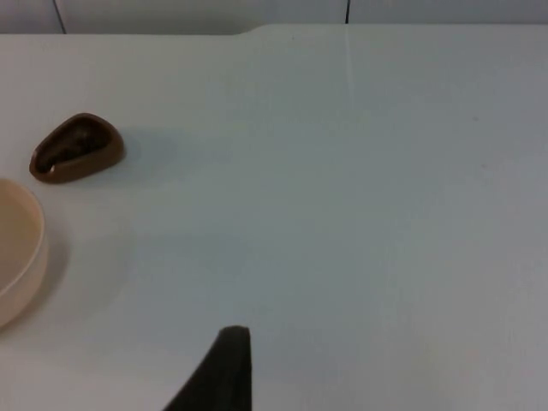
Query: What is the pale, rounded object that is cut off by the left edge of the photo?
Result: It appears to be a cup or bowl with an open rim.
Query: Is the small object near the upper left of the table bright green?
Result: No, it is brown.
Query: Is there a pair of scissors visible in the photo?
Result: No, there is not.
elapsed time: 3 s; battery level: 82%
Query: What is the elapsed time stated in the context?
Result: The elapsed time is 3 s.
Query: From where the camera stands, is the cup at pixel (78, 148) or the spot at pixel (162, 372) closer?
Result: the spot at pixel (162, 372)
